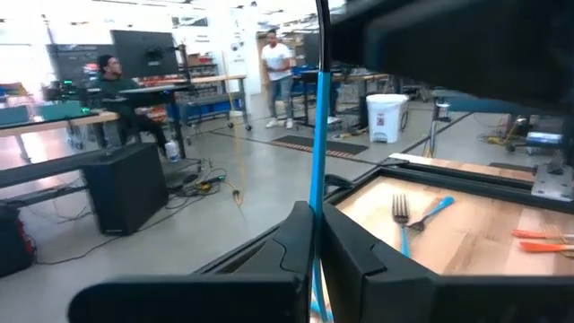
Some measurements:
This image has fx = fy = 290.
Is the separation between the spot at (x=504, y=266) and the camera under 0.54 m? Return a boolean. true
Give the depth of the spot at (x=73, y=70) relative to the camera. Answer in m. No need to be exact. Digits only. 2.7
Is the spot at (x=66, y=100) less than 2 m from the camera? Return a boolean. false
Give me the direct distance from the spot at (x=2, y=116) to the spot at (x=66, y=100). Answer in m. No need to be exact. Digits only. 0.4
